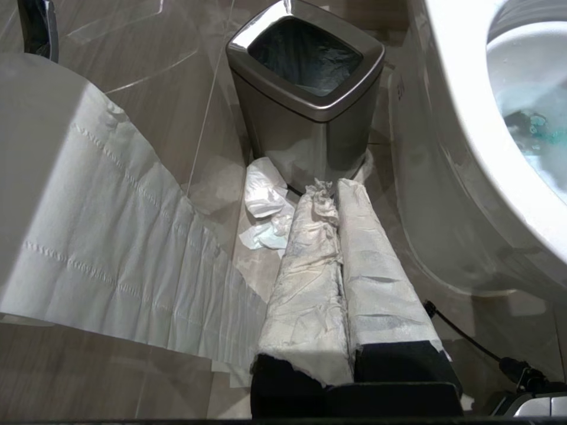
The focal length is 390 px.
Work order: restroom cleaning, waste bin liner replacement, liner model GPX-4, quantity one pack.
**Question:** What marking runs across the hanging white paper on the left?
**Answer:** Rows of small perforated or embossed lines run across it.

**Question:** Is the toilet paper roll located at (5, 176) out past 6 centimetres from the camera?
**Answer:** yes

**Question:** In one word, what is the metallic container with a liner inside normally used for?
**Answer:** Trash

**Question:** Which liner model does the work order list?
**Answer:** Model GPX-4

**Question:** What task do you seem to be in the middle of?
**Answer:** Tidying up a bathroom

